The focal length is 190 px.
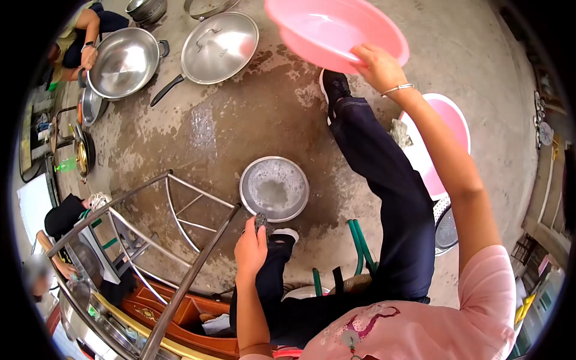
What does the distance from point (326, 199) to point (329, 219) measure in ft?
0.310

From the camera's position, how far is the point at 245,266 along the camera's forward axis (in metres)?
0.353

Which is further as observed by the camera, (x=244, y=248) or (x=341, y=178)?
(x=341, y=178)

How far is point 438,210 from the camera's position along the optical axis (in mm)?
597

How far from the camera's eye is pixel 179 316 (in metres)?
0.764

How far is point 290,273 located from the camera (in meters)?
0.903

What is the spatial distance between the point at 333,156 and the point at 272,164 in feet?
0.740

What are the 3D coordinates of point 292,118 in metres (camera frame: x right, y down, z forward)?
(-0.010, -0.261, 0.629)

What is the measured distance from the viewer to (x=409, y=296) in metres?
0.350

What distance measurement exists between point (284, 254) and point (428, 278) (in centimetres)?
48.9

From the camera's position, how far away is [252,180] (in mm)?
687

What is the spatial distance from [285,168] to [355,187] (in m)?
0.287

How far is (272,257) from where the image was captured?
58.2 cm

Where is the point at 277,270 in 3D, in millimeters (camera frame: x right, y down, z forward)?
(-58, 257, 558)

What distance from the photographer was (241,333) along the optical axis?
308 millimetres

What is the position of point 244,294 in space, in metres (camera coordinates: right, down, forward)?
(-0.108, 0.217, 0.336)

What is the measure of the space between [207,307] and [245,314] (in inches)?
36.50

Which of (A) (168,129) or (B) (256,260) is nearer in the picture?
(B) (256,260)

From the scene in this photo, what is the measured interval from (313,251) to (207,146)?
2.154 feet

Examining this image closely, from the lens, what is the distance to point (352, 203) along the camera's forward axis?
0.735 meters
